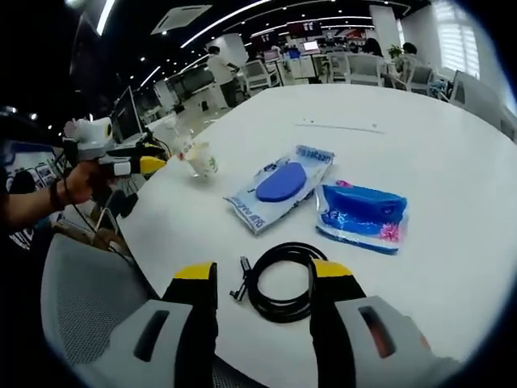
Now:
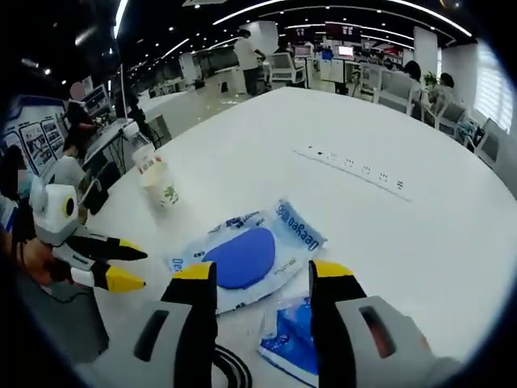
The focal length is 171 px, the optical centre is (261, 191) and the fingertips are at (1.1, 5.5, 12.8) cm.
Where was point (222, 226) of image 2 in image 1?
[262, 171]
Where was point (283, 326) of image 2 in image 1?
[333, 200]
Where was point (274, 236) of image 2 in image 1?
[301, 164]
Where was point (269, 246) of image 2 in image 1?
[299, 170]
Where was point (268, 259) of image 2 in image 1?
[301, 177]
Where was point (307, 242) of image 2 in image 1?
[322, 159]
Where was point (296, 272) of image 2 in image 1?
[323, 175]
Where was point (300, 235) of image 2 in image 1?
[317, 158]
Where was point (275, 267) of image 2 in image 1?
[308, 178]
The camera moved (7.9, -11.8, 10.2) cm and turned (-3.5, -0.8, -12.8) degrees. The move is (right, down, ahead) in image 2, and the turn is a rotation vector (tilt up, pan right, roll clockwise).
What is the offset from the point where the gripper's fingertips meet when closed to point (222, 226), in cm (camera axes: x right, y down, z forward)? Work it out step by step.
Match in image 1: (262, 171)
Lens distortion: small
Without the rotation = (262, 171) rotated by (3.5, 0.8, 12.8) degrees = (270, 161)
Parallax in y = 161 − 226 = -65 px
Pixels from centre = 161 − 191 = -30 px
Depth = (focal length × move down − pixels from centre × move ahead) ÷ parallax = (171 × (-11.8) − (-30) × 10.2) ÷ (-65) = (-2017.8 − (-306)) ÷ (-65) = -1711.8 ÷ (-65) = 26.3 cm
Right of the camera ≈ -6.1 cm
Down from the camera ≈ 5.5 cm
Offset = (right, down, depth) − fingertips = (-6.1, 5.5, 26.3) − (1.1, 5.5, 12.8) = (-7.2, 0.0, 13.5) cm
Is that point where the fingertips would close? no
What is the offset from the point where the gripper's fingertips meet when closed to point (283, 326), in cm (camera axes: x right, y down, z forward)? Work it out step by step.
Match in image 1: (333, 200)
Lens distortion: too large to triangulate
Depth ≈ 13.3 cm
Right of the camera ≈ 2.3 cm
Down from the camera ≈ 13.6 cm
Offset = (right, down, depth) − fingertips = (2.3, 13.6, 13.3) − (1.1, 5.5, 12.8) = (1.2, 8.1, 0.5) cm
Is that point where the fingertips would close? no
